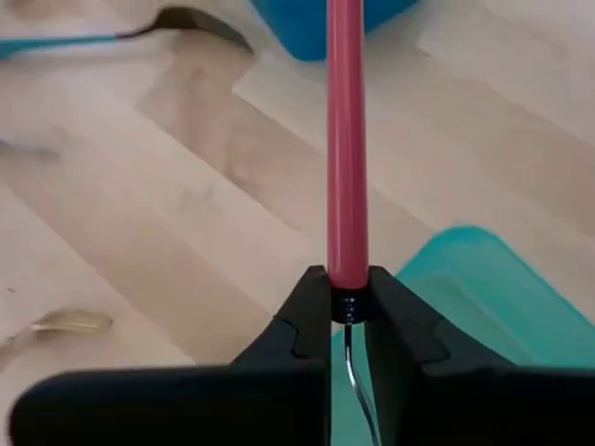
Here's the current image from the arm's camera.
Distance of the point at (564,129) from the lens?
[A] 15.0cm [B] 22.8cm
B
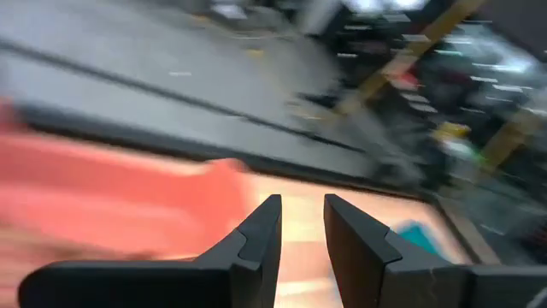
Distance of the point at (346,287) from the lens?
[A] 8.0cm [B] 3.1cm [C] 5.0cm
A
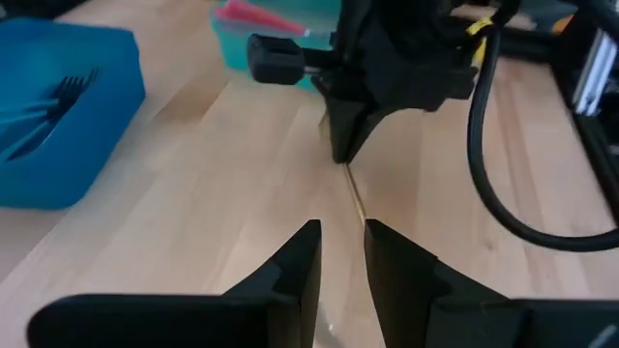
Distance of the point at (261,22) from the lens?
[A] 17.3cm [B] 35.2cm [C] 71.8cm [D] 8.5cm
B
